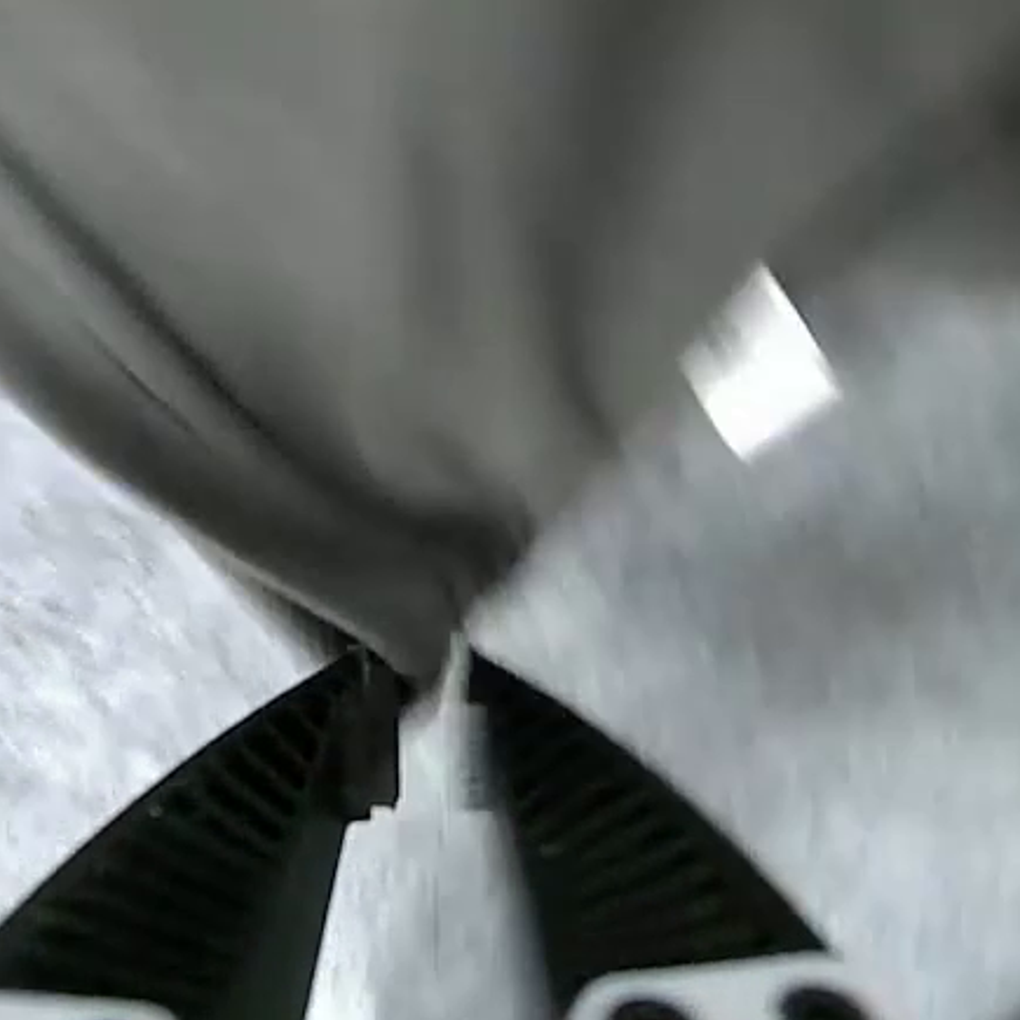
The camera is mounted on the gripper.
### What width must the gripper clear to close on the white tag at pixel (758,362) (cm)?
2

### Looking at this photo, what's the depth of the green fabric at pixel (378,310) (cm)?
15

